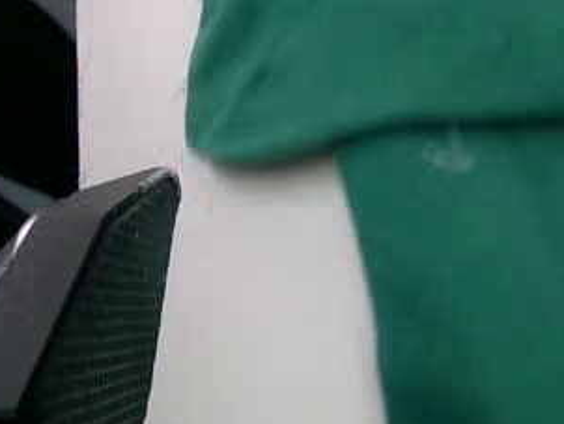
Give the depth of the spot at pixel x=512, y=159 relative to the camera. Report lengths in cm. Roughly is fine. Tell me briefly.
Somewhere near 14 cm.
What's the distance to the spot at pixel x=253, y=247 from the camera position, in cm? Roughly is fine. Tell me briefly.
The camera is 17 cm from the spot at pixel x=253, y=247.
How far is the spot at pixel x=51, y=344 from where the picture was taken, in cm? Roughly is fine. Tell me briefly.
Close to 6 cm.
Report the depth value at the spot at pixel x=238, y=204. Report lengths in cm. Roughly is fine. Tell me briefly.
Roughly 18 cm from the viewpoint.
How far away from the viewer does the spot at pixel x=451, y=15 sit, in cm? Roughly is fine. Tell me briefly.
I'd say 16 cm.
